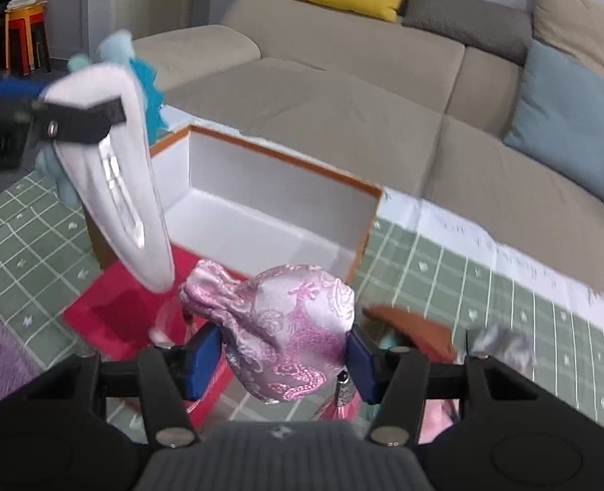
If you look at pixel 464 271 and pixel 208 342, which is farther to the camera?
pixel 464 271

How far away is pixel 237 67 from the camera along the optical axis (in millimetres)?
1084

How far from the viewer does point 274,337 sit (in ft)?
0.433

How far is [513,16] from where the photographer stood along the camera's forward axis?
3.089ft

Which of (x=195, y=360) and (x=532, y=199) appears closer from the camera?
(x=195, y=360)

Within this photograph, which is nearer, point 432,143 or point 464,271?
point 464,271

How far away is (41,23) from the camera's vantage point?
5.727 ft

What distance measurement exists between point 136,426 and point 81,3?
253.8cm

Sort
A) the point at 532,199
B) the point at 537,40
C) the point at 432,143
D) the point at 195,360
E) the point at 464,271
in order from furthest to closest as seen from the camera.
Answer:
the point at 537,40, the point at 432,143, the point at 532,199, the point at 464,271, the point at 195,360

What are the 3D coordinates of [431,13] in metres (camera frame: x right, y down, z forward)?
(0.459, -0.797, 1.025)

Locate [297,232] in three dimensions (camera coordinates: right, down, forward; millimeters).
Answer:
(-6, -19, 509)

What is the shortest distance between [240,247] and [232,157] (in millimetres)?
123

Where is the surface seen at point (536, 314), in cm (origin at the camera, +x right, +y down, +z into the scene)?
(36.8, 10.6, 48.0)

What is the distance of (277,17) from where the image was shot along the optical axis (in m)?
1.191

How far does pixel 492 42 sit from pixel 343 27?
527 millimetres

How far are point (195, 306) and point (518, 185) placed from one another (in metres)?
0.872

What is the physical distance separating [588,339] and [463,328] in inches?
10.74

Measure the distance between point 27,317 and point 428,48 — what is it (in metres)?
1.294

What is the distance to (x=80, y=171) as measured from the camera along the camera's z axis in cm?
14.6

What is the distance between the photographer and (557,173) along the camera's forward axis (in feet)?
2.984

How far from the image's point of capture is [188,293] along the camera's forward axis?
141 mm

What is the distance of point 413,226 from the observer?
58.3cm

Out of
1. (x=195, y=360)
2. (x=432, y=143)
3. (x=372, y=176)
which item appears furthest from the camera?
(x=432, y=143)
